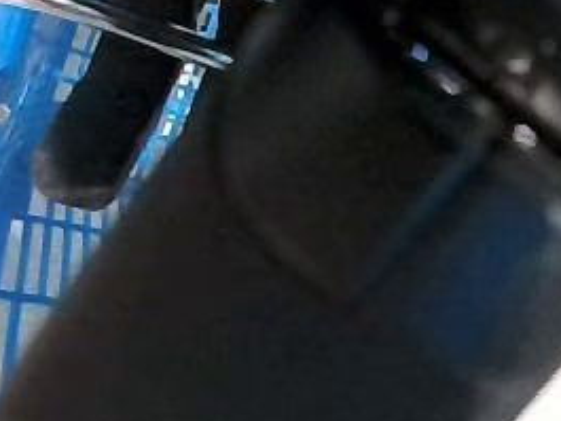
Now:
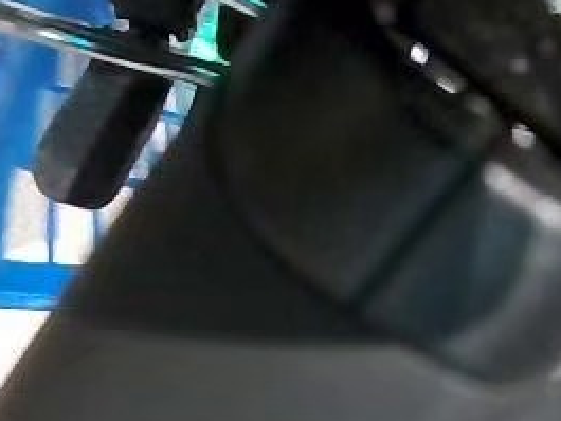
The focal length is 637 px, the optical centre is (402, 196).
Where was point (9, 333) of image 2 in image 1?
out of view
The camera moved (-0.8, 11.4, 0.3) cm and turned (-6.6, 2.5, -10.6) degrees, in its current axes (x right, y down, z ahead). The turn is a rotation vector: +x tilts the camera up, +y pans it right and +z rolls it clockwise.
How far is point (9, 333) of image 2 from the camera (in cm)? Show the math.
Same point in image 1: out of view, so can't triangulate
Estimated depth ≈ 61.1 cm
